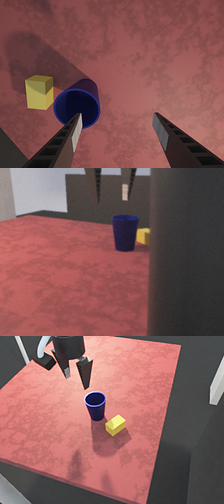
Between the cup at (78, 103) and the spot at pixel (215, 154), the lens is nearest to the cup at (78, 103).
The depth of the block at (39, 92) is 22.6cm.
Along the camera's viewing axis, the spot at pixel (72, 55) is 23.9cm out.
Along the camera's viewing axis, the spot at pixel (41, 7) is 21.1cm out.
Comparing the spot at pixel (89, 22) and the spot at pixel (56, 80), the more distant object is the spot at pixel (56, 80).
